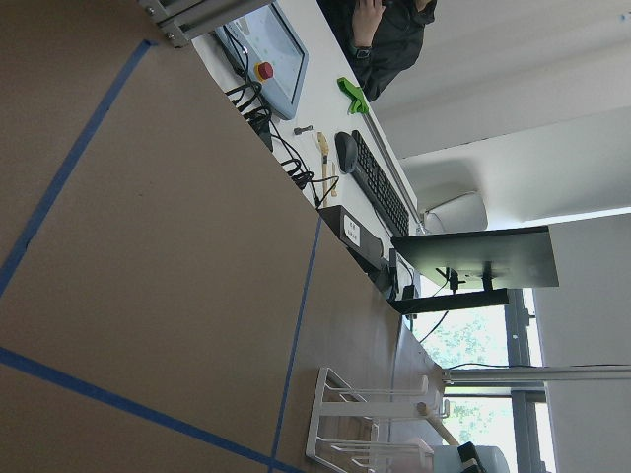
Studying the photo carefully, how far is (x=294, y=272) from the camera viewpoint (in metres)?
0.70

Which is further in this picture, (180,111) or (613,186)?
(613,186)

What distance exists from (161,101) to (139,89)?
3.0 cm

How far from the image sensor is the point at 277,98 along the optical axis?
87.5 centimetres

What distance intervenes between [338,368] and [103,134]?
1.742ft

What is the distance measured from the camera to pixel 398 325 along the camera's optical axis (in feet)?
3.53

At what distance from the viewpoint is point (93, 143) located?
0.42 metres

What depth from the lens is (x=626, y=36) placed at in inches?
79.68

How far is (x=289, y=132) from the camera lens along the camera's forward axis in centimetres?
95.8

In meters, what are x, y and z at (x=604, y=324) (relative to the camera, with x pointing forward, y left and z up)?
(2.233, -1.412, -0.419)

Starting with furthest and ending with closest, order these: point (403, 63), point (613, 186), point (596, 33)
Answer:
point (613, 186) > point (596, 33) > point (403, 63)

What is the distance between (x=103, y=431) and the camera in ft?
1.27

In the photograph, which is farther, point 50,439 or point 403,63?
point 403,63

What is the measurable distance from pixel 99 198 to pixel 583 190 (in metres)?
2.55

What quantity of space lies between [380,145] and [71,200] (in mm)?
1171

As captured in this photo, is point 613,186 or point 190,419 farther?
point 613,186

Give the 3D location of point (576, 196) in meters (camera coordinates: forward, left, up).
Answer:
(2.434, -1.384, 0.226)

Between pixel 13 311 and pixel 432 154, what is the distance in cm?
219.2

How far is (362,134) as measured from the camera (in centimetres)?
132.9

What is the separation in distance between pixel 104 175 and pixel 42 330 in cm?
14.8

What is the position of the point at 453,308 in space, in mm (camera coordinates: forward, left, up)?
(1165, -348, -177)

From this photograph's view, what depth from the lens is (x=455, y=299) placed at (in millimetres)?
1162

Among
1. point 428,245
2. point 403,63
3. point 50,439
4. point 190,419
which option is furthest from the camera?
point 403,63
